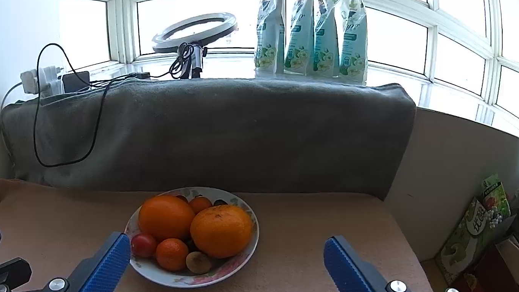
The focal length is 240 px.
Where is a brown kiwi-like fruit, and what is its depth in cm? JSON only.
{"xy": [198, 262], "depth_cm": 24.5}
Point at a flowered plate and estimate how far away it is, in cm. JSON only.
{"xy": [224, 273], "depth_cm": 23.9}
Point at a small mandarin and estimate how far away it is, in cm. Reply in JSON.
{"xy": [171, 253], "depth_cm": 25.1}
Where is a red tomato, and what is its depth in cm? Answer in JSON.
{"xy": [144, 244], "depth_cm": 25.6}
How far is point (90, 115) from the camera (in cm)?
32.2
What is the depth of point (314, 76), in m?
0.443
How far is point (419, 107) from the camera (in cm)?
27.3
